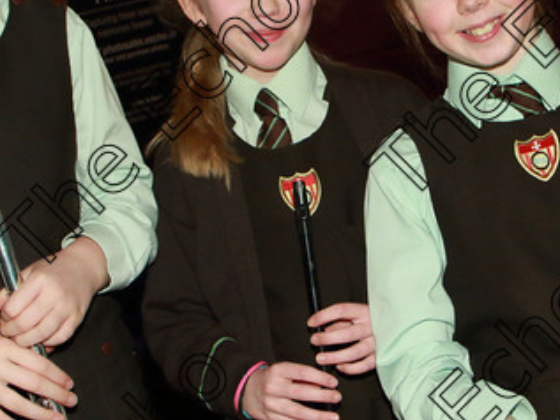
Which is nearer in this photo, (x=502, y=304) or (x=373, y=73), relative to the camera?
(x=502, y=304)

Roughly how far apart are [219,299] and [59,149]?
1.01 ft

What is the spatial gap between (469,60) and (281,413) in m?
0.49

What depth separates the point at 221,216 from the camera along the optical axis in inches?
63.4

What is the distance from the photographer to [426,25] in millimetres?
1469

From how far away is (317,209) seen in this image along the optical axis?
1.59 meters

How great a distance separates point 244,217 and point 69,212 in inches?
9.6

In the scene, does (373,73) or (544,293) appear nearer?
(544,293)

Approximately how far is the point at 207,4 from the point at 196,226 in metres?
0.32

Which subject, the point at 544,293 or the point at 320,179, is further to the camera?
the point at 320,179

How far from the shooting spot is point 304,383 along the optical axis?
147 centimetres

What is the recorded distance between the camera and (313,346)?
1.57m

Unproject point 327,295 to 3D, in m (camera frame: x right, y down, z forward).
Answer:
(0.06, 0.11, 1.57)

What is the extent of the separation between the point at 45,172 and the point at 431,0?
1.71 ft

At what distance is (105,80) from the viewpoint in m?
1.56

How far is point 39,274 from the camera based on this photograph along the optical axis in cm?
131

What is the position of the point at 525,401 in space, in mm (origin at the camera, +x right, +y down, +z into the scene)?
(272, 211, 1321)

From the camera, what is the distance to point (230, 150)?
163 cm

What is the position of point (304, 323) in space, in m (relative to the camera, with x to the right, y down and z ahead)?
(0.03, 0.15, 1.58)

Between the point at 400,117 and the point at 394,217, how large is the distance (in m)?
0.27

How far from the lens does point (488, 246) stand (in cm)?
137
